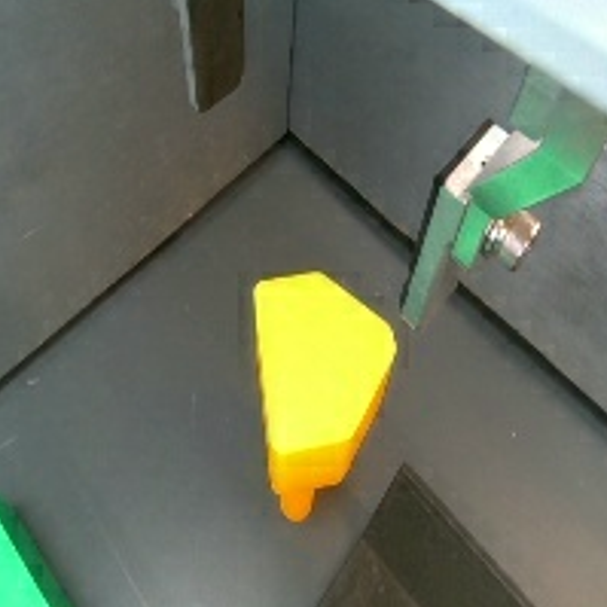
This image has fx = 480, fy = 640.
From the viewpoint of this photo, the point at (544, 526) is 28.2 centimeters away.
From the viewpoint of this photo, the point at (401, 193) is 35.6 centimeters away.
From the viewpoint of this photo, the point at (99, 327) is 32.2 centimeters away.
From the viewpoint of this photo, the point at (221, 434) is 29.5 centimeters away.
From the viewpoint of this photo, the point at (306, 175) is 39.2 centimeters away.
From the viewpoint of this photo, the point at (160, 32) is 33.4 centimeters away.
